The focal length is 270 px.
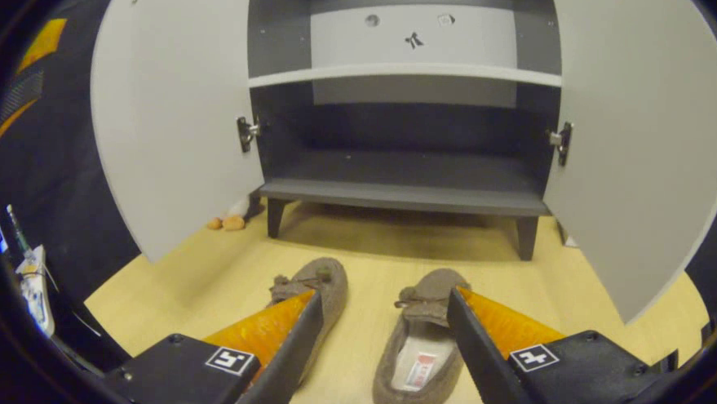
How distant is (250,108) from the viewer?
36.8 centimetres

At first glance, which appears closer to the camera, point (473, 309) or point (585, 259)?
point (473, 309)

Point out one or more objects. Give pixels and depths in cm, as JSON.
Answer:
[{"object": "floor", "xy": [197, 290], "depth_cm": 35.0}, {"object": "open cabinet", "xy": [401, 188], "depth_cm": 38.0}]

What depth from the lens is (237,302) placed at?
1.095 ft

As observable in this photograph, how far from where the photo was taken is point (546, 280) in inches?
12.27

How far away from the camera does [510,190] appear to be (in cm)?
35.0

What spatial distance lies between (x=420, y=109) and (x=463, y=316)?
52.9cm

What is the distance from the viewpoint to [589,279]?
0.285m

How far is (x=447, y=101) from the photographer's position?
1.688ft

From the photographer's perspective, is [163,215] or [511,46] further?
[511,46]

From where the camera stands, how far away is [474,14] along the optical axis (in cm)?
38.2

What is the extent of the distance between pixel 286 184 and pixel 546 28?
1.734 feet

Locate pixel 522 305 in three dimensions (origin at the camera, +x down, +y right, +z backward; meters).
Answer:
(0.166, 0.221, -0.281)

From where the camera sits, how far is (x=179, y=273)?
38.5 centimetres

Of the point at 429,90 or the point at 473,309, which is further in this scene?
the point at 429,90

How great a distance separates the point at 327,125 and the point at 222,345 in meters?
0.609

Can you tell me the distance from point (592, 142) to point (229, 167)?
46.2 centimetres

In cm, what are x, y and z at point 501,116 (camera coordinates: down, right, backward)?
(-21.6, 31.7, -49.2)
